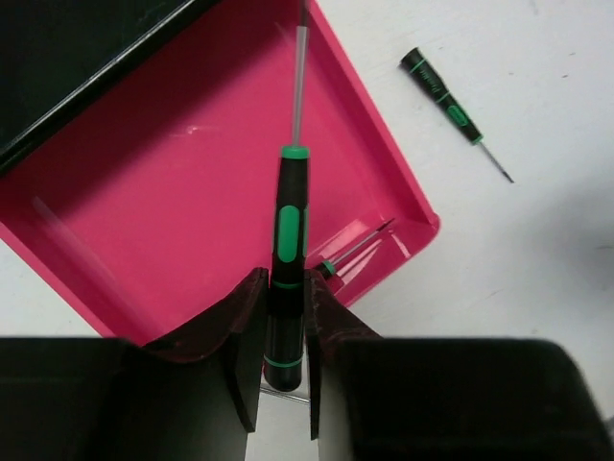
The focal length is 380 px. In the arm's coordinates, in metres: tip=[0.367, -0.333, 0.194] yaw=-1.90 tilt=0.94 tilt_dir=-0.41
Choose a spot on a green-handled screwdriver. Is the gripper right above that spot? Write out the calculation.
Green-handled screwdriver: pixel (414, 62)
Where the gripper would land: (286, 276)
Offset right in the image ~ 0.119 m
Offset up in the image ~ 0.173 m
Image right, in the arm's axes = (cos(yaw), sin(yaw)) = (cos(-1.90), sin(-1.90)) = (-0.323, -0.946)
Image up, in the arm's axes = (-sin(yaw), cos(yaw)) = (0.946, -0.323)
Move = offset right * image right + offset up * image up = 0.119 * (-0.323, -0.946) + 0.173 * (0.946, -0.323) = (0.125, -0.168) m
New position = tip + move = (0.367, -0.333) + (0.125, -0.168) = (0.492, -0.501) m
Length of the move = sqrt(0.125**2 + (-0.168)**2) = 0.209 m
Lined up (within 0.02 m)? 0.209 >= 0.02, so no
